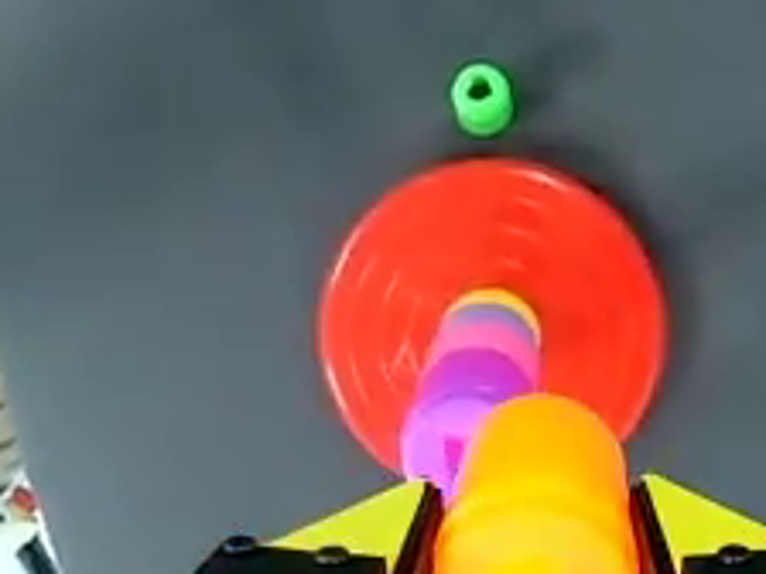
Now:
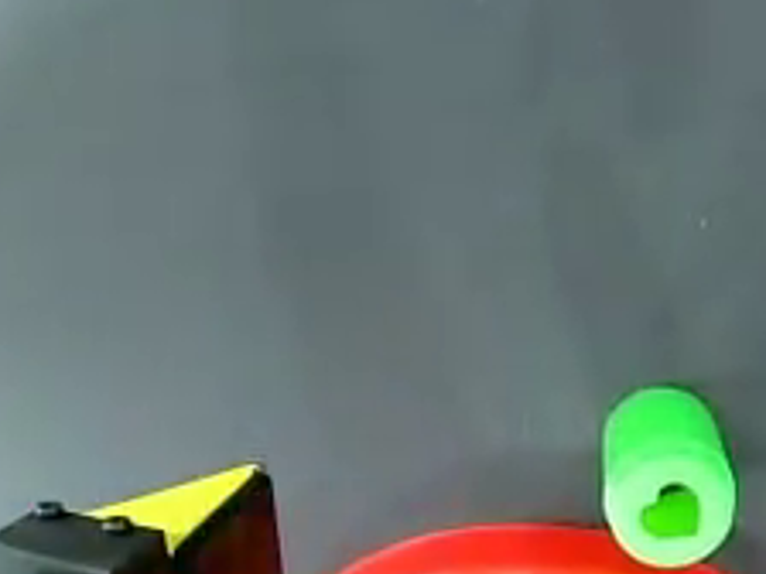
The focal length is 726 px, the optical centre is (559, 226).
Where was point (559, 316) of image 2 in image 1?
[424, 68]
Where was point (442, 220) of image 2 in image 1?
[360, 44]
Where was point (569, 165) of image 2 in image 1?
[411, 3]
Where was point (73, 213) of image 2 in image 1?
[154, 114]
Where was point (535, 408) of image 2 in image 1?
[425, 112]
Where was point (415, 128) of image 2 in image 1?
[336, 8]
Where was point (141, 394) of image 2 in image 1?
[220, 191]
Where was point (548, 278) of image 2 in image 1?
[415, 53]
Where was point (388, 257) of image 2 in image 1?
[339, 68]
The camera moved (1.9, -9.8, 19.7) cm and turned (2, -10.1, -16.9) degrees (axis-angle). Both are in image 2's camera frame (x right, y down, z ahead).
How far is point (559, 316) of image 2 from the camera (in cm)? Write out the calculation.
Match in image 1: (424, 68)
Lens distortion: small
With the camera's turn undone = (424, 68) rotated by (-2, 10.1, 16.9) degrees = (599, 83)
Disparity in y = 83 - 316 = -233 px
Pixels from centre = 83 - 226 = -143 px
Depth = (focal length * move down - pixels from centre * move ahead) / disparity = (726 * (-9.8) - (-143) * 19.7) / (-233) = (-7114.8 - (-2817.1)) / (-233) = -4297.7 / (-233) = 18.4 cm
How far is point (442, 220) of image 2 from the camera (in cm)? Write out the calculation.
Match in image 1: (360, 44)
Lens distortion: too large to triangulate
Depth by eye ≈ 17.8 cm
